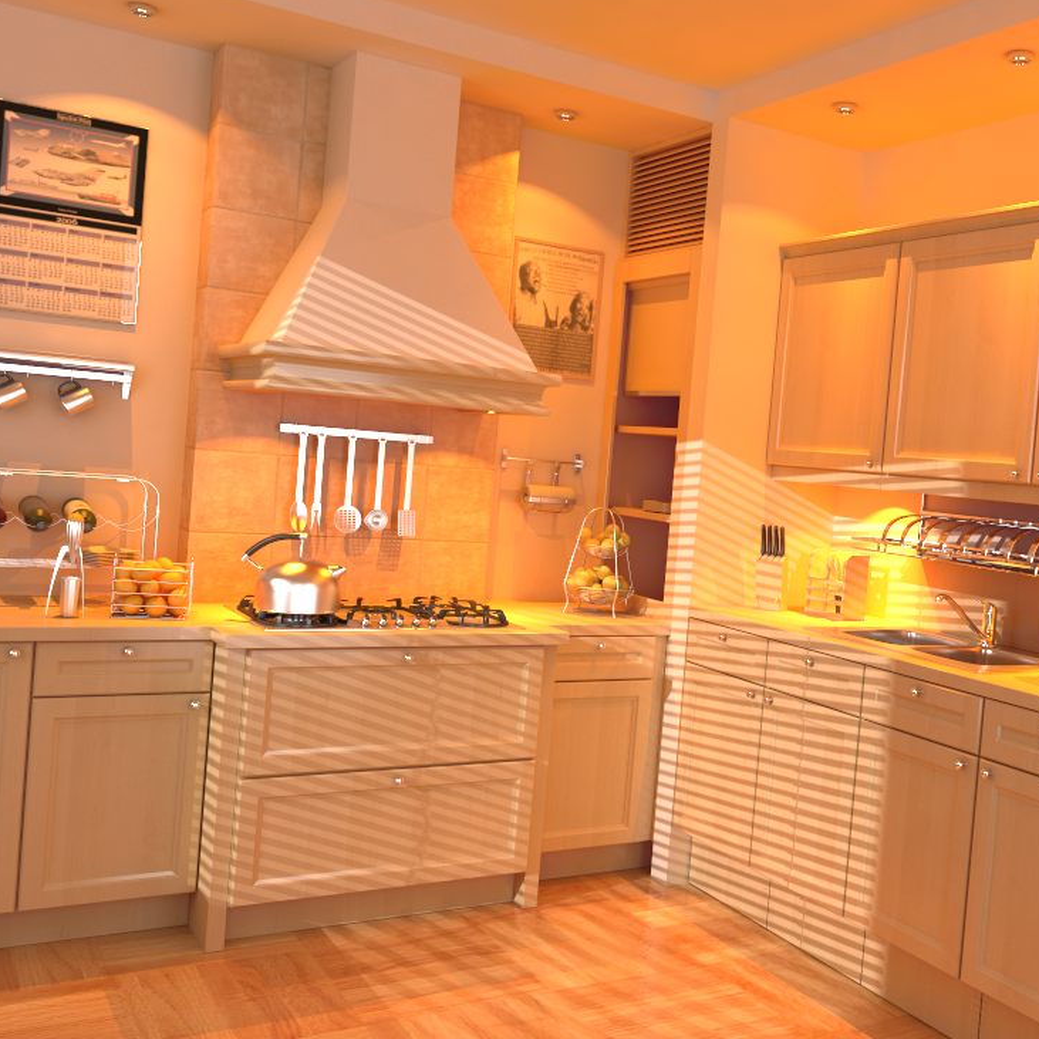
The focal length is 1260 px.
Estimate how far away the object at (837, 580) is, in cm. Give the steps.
Edges: (837, 550), (837, 619)
Actual span ≈ 23.4 cm
Span in the image = 619 - 550 = 69 px
Depth = focal length × actual span / span in the image = 1260 × 23.4 / 69 = 427.3 cm
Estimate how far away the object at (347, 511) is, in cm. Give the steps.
Edges: (350, 434), (349, 534)
Actual span ≈ 32.3 cm
Span in the image = √((350 - 349)² + (534 - 434)²) = 100 px
Depth = focal length × actual span / span in the image = 1260 × 32.3 / 100 = 407.0 cm
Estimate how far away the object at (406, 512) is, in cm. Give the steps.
Edges: (409, 440), (408, 537)
Actual span ≈ 32.5 cm
Span in the image = √((409 - 408)² + (537 - 440)²) = 97 px
Depth = focal length × actual span / span in the image = 1260 × 32.5 / 97 = 422.2 cm
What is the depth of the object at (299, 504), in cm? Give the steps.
Edges: (299, 431), (299, 532)
Actual span ≈ 32.1 cm
Span in the image = 532 - 431 = 101 px
Depth = focal length × actual span / span in the image = 1260 × 32.1 / 101 = 400.5 cm
